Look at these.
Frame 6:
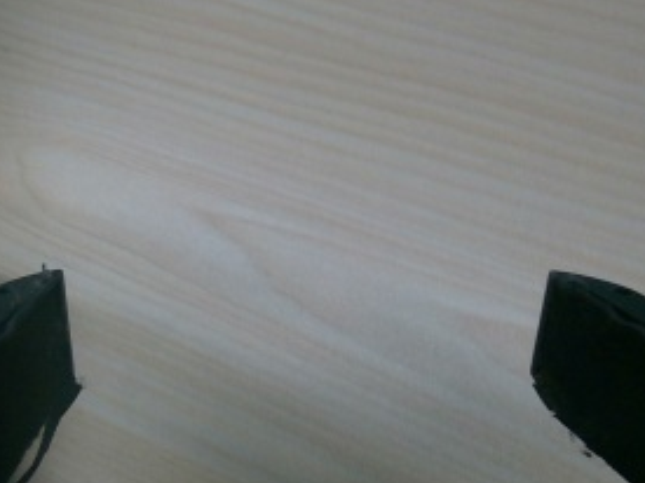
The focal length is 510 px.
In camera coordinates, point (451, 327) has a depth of 15.5 cm.
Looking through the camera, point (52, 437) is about 12.4 cm away.
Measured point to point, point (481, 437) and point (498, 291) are 4.4 cm apart.
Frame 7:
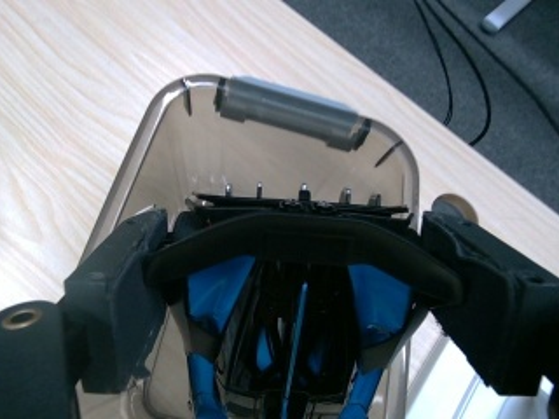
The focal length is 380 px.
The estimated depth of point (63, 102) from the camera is 34.0 cm.
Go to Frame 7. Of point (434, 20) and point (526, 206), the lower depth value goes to point (526, 206).
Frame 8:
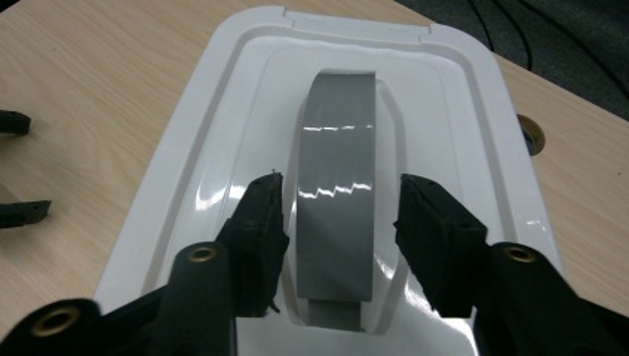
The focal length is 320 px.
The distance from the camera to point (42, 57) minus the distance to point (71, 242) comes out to 6.8 cm.
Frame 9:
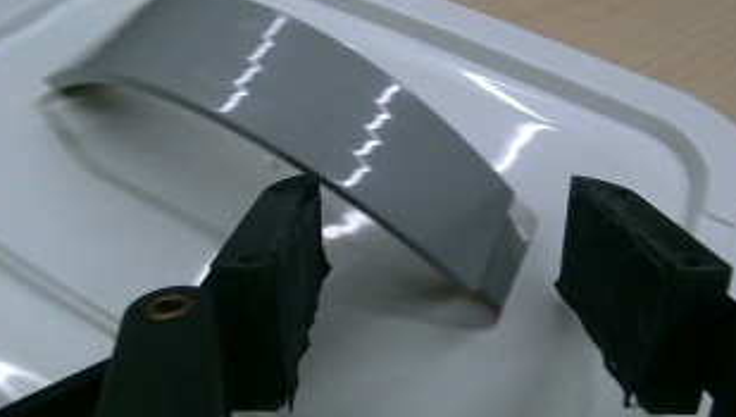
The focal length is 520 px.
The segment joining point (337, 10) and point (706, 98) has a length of 26.8 cm.
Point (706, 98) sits 35.0 cm from the camera.
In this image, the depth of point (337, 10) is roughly 28.9 cm.
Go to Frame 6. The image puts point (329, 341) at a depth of 14.8 cm.
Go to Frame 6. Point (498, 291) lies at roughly 16.3 cm from the camera.
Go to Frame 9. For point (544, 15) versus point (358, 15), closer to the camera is point (358, 15).
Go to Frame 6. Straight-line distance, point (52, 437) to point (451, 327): 11.5 cm.
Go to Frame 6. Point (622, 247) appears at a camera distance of 17.7 cm.
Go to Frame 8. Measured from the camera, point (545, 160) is 31.6 cm away.
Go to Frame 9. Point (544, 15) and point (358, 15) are 18.9 cm apart.
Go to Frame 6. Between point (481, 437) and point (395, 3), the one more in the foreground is point (481, 437).
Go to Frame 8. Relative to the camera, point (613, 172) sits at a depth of 31.4 cm.
